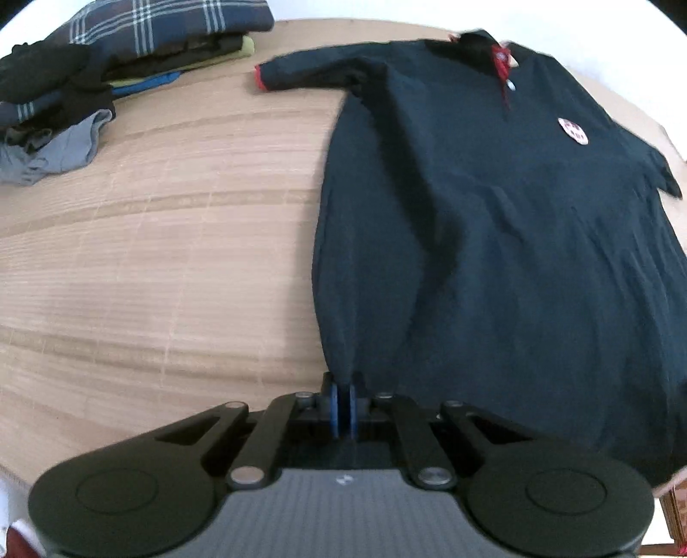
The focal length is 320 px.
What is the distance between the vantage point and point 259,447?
7.0 centimetres

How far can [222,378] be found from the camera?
0.534 ft

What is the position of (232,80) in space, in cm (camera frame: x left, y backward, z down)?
(13.1, -30.1, -26.4)

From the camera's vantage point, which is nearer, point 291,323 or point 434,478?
point 434,478

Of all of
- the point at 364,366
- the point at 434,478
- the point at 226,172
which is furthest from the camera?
the point at 226,172

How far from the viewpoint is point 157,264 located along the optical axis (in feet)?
0.63

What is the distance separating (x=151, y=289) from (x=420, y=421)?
0.18 meters

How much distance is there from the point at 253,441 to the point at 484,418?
0.07 m

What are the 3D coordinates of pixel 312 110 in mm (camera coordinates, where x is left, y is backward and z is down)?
(27, -264, -180)

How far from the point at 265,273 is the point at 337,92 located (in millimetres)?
223

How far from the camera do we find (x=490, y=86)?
295mm

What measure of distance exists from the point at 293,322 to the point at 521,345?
0.14 metres

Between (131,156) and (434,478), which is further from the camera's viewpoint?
(131,156)

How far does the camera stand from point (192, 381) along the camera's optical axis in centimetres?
16.1

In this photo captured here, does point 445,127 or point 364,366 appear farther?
point 445,127

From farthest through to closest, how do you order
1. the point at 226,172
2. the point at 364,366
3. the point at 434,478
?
the point at 226,172 > the point at 364,366 > the point at 434,478

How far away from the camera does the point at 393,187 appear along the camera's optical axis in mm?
225

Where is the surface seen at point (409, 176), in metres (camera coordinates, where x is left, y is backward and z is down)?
(-0.050, -0.223, -0.093)

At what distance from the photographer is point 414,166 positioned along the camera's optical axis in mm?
224

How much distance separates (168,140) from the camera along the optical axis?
0.25 m

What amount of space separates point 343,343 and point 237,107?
262mm

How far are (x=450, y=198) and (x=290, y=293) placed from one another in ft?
0.42

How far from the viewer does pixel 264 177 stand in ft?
0.73
